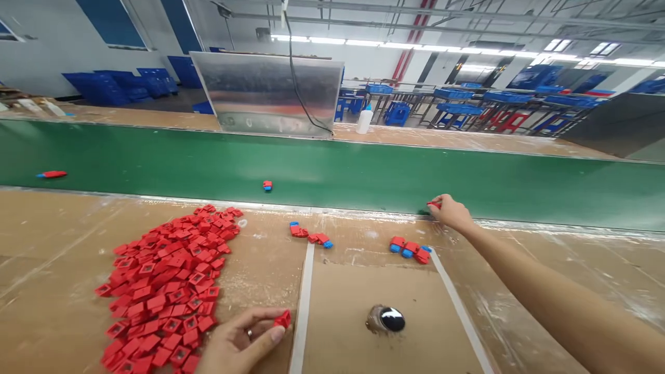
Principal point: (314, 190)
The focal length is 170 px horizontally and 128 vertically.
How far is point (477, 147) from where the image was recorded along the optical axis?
0.97m

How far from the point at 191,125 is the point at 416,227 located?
127.8cm

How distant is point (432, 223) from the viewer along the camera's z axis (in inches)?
17.51

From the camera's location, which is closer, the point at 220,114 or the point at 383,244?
the point at 383,244

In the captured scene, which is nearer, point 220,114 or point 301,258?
point 301,258

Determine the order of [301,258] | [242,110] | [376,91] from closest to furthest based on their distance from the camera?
1. [301,258]
2. [242,110]
3. [376,91]

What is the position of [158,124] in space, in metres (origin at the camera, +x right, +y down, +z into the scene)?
(-0.917, -0.511, 0.974)

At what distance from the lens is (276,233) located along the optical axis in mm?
390

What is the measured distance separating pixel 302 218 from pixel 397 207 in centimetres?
74.1

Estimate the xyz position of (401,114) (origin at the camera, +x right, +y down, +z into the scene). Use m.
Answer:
(1.834, -2.103, 3.478)

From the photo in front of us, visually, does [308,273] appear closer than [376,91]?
Yes

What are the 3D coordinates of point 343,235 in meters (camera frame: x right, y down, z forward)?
(0.070, 0.143, 0.396)

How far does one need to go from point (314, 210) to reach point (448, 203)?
0.34m

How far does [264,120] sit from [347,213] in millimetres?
766

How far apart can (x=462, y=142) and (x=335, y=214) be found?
1119mm

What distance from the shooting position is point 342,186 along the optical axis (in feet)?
3.17

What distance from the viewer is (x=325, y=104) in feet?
2.53

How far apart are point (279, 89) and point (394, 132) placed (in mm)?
772

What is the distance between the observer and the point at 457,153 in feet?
2.98

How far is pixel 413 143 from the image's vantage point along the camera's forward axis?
3.093ft

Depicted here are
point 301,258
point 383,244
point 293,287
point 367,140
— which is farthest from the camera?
point 367,140

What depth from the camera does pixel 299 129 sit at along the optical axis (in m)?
0.87

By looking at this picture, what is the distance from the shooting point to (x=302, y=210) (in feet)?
1.50
